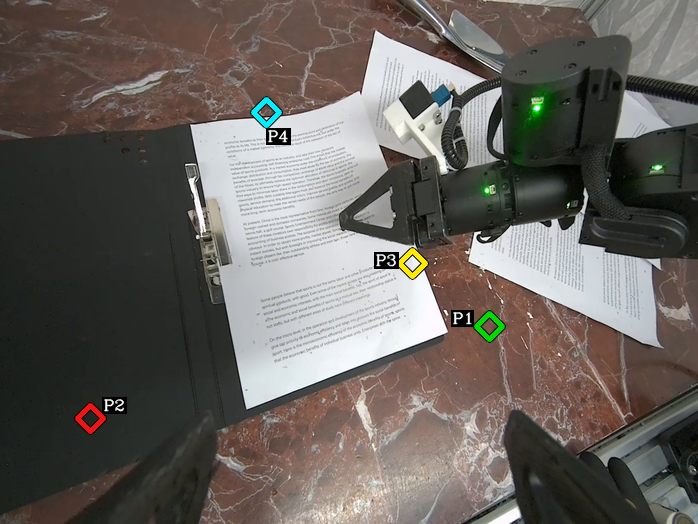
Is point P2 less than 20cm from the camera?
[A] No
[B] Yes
A

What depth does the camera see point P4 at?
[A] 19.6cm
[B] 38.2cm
B

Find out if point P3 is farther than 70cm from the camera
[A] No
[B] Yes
A

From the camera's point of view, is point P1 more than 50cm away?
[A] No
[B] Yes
A

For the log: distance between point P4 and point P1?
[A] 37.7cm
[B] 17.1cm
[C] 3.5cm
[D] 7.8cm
A

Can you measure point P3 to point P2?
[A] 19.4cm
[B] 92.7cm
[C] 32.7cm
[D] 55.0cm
C

